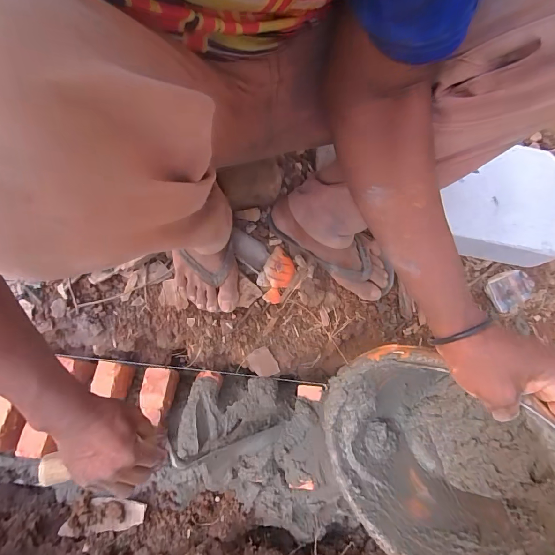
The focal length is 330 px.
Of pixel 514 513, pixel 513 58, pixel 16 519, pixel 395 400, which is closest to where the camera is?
pixel 513 58

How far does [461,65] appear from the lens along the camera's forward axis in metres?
0.27

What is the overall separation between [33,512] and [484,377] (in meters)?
0.72

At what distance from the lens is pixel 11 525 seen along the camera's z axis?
0.52 metres

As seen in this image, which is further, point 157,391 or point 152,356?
point 152,356

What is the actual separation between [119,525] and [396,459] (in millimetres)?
437

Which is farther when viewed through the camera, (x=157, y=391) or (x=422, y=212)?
(x=157, y=391)

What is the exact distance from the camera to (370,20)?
217 mm

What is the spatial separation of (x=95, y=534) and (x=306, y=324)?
1.520 feet

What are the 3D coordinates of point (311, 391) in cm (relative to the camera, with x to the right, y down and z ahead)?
(5.8, 19.8, 57.6)

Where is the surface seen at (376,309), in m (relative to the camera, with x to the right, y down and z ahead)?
(0.170, 0.055, 0.569)

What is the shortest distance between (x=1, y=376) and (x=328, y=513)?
0.54m

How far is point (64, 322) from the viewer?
570mm

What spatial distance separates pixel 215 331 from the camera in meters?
0.56

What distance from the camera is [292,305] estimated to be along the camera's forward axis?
0.57 metres

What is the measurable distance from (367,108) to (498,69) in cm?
10.0

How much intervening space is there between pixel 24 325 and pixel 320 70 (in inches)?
15.31

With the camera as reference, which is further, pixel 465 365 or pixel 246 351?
pixel 246 351

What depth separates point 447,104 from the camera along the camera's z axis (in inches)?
11.90

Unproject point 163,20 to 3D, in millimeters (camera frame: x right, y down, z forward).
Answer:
(-66, -147, 191)

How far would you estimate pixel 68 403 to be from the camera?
345mm

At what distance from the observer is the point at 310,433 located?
0.54 m

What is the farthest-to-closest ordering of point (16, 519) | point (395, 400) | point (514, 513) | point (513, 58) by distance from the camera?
point (16, 519)
point (395, 400)
point (514, 513)
point (513, 58)
